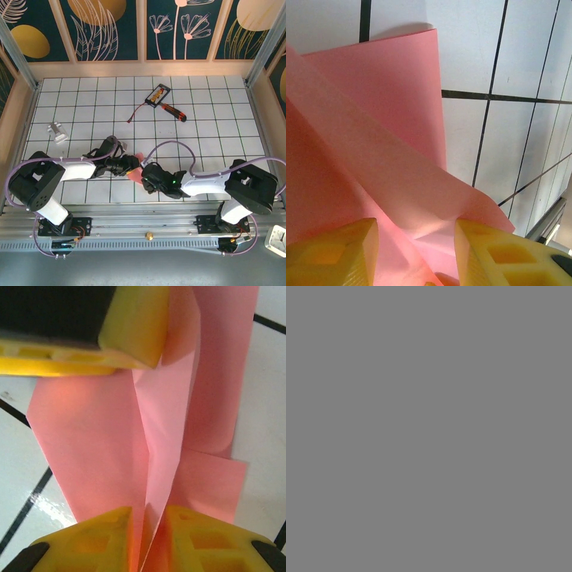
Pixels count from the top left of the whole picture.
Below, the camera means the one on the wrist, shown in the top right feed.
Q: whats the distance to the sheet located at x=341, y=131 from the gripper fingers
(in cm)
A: Roughly 5 cm
